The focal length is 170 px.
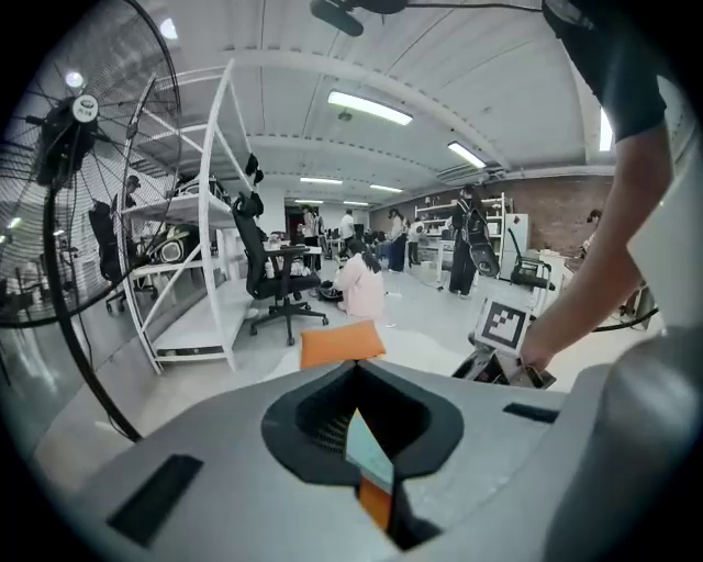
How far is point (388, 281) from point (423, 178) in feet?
13.255

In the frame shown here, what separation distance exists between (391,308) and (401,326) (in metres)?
0.413

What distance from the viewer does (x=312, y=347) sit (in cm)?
69.1

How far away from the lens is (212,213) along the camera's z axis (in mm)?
962

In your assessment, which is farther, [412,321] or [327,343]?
[412,321]

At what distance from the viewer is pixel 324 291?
2107 mm

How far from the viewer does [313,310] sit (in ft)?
5.922

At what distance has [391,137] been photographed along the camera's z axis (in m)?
2.795

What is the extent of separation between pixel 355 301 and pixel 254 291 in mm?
937

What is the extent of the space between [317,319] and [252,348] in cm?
66.3

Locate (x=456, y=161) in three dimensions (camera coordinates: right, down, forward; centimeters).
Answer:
(271.7, -307.4, 336.9)

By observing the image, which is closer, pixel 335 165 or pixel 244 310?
pixel 244 310

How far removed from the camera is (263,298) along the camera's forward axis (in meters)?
1.231

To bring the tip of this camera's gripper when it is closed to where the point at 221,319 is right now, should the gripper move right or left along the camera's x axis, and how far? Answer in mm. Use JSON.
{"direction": "left", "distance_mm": 748}

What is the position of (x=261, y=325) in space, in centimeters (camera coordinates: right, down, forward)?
(-85.6, 43.8, 143.8)

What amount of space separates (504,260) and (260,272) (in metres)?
4.768

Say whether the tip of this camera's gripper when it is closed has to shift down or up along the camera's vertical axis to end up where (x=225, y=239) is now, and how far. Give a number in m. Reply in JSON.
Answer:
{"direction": "up", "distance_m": 0.703}

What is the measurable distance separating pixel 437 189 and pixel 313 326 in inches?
230.11

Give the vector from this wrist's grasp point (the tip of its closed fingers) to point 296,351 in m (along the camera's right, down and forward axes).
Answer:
(-0.269, 0.285, 0.609)

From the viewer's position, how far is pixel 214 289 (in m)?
0.756

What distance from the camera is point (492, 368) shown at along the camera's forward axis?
0.170 metres

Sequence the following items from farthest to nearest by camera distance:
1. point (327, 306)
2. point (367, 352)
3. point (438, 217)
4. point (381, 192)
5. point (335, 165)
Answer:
point (381, 192), point (438, 217), point (335, 165), point (327, 306), point (367, 352)

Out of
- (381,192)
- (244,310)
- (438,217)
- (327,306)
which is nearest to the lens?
(244,310)

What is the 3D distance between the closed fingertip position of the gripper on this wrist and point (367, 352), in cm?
65.3

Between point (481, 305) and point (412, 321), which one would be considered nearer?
point (412, 321)

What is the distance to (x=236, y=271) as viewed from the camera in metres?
2.488

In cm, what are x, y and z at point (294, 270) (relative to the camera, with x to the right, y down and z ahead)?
(-47.8, -7.5, 134.8)
